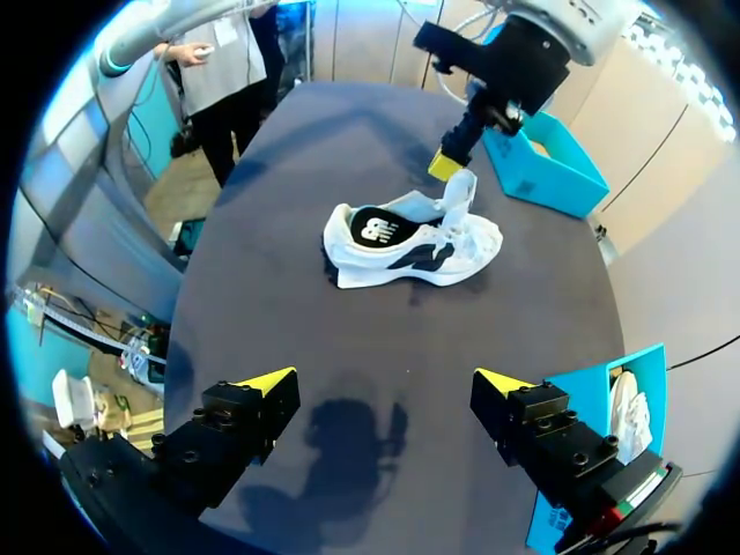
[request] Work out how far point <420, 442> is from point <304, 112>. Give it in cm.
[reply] About 83.3 cm.
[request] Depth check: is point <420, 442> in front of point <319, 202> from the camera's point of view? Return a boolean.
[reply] True
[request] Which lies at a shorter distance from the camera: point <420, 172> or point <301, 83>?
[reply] Point <420, 172>.
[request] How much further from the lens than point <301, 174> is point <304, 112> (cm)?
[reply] About 11.3 cm.
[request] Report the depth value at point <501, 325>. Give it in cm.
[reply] About 36.5 cm.
